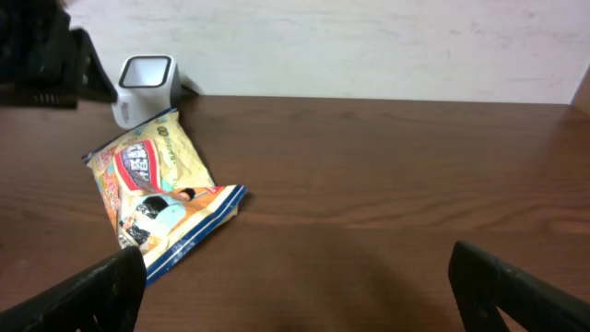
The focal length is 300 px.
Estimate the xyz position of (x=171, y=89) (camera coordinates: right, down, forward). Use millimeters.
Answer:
(-189, -118, 468)

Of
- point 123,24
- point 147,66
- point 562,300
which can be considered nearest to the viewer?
point 562,300

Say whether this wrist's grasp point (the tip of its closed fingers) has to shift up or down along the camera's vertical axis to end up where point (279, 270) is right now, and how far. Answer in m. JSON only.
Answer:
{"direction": "down", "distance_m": 0.058}

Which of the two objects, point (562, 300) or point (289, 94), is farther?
point (289, 94)

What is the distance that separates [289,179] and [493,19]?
0.461 m

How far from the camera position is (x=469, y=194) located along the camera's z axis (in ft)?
1.159

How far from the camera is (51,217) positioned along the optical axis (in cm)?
31.4

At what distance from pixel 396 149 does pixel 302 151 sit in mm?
136

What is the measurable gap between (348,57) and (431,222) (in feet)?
1.145

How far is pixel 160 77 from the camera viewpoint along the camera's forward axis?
46.6cm

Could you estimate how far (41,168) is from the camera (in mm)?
384

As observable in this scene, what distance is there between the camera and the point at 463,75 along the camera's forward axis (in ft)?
1.837

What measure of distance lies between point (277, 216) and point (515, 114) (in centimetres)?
50.0

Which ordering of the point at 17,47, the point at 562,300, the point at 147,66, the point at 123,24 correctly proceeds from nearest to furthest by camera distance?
the point at 562,300
the point at 17,47
the point at 147,66
the point at 123,24

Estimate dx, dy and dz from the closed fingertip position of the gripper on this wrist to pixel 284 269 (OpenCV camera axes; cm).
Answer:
(-0.7, 5.8, 17.0)

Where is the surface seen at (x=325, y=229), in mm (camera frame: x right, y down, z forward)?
(34, 65, 304)

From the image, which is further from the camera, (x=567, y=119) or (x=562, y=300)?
(x=567, y=119)

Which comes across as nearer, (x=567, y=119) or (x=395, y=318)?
(x=395, y=318)

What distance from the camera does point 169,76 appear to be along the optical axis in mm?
464

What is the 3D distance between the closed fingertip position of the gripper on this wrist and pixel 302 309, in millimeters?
161

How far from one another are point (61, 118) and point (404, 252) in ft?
1.849

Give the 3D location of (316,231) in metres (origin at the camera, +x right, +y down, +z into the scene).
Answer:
(0.025, 0.067, 0.303)

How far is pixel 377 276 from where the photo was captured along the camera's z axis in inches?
10.24

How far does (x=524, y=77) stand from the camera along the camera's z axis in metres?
0.560

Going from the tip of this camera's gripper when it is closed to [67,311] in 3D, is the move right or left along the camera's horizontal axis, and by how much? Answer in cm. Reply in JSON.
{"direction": "left", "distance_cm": 4.7}

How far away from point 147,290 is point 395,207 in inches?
10.09

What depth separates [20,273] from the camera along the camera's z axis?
0.846 feet
